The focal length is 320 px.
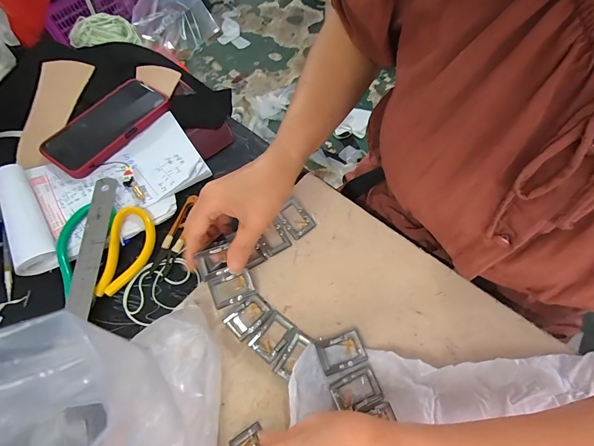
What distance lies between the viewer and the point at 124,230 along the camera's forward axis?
38.2 centimetres

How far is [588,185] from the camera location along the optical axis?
6.73 inches

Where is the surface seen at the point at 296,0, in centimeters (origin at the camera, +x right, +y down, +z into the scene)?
(-0.1, -141.9, 204.4)

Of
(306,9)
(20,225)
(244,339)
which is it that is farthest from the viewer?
(306,9)

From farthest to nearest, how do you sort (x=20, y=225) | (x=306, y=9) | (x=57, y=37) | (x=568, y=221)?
(x=306, y=9) > (x=57, y=37) > (x=20, y=225) > (x=568, y=221)

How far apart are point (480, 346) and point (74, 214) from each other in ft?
1.492

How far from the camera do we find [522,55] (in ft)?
0.559

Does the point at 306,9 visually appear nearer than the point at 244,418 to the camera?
No

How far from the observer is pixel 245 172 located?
11.69 inches

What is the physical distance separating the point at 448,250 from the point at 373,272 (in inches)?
2.91

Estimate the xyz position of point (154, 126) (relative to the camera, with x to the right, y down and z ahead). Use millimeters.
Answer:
(-201, -137, 456)

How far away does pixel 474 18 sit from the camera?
18.3 cm

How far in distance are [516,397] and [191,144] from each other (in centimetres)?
44.8

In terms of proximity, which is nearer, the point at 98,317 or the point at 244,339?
the point at 244,339

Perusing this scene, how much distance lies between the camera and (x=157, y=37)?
689 mm

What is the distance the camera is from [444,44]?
0.673 ft

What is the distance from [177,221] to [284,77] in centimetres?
143.8

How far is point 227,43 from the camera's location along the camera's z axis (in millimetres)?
1779

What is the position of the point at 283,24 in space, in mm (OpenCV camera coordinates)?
(-81, -1168, 1884)

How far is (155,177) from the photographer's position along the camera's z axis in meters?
0.412

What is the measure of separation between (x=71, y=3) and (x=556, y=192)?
2.045m

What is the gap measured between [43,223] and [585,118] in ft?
1.611

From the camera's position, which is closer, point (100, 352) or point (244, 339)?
point (244, 339)
